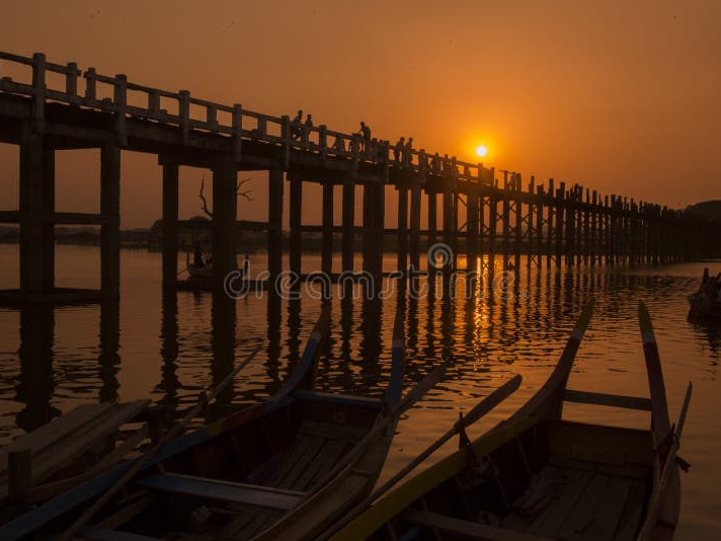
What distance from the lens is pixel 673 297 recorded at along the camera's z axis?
1221 inches

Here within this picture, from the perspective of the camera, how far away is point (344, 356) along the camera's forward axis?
46.9 feet

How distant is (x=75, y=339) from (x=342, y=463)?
11147 millimetres

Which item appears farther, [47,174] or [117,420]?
[47,174]

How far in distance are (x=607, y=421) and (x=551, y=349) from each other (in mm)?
6157

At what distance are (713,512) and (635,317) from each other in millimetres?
16316

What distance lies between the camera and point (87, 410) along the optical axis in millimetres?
6481

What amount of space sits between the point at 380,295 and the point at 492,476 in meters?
23.4

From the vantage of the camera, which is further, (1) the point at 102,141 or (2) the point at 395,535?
(1) the point at 102,141

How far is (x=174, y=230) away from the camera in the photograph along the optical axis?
26.1 m

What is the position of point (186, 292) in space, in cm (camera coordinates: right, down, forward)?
(-669, 84, 2940)

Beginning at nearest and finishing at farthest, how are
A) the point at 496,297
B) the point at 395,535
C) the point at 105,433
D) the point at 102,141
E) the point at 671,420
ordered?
the point at 395,535 → the point at 105,433 → the point at 671,420 → the point at 102,141 → the point at 496,297

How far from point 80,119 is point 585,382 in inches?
586

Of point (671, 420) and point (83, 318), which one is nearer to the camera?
point (671, 420)

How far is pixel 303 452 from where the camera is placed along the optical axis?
7177mm

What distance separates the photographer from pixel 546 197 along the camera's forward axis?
5336 cm

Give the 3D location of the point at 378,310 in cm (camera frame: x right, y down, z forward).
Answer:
(55, 123, 2329)

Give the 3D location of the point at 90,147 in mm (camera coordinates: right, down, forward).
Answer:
(-7593, -3464, 21543)

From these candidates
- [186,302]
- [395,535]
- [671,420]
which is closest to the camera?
[395,535]

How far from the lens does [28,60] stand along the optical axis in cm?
1809

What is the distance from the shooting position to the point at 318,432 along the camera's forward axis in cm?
751

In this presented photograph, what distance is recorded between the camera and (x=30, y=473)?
4.87 m

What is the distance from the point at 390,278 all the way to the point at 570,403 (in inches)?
1295
